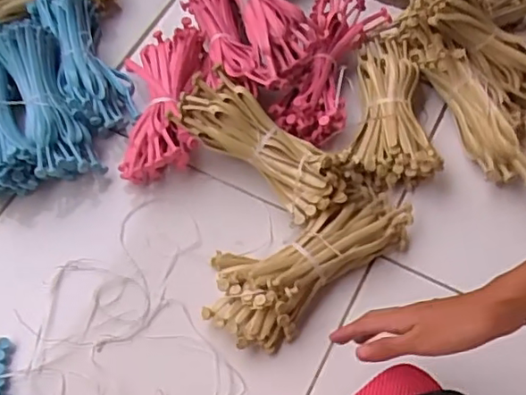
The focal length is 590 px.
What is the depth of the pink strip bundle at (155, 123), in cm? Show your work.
Endpoints: (158, 31), (150, 181)
Real size ~ 18.3 cm
Apparent size = sqrt((158 - 150)**2 + (181 - 31)**2) = 150 px
Depth = focal length * real size / apparent size = 590 * 18.3 / 150 = 72.0 cm
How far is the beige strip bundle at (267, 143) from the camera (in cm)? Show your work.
Endpoints: (192, 79), (341, 204)
Real size ~ 21.1 cm
Apparent size = sqrt((341 - 192)**2 + (204 - 79)**2) = 194 px
Depth = focal length * real size / apparent size = 590 * 21.1 / 194 = 64.2 cm
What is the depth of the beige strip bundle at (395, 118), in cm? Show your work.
Endpoints: (375, 35), (412, 185)
Real size ~ 19.1 cm
Apparent size = sqrt((412 - 375)**2 + (185 - 35)**2) = 154 px
Depth = focal length * real size / apparent size = 590 * 19.1 / 154 = 73.2 cm
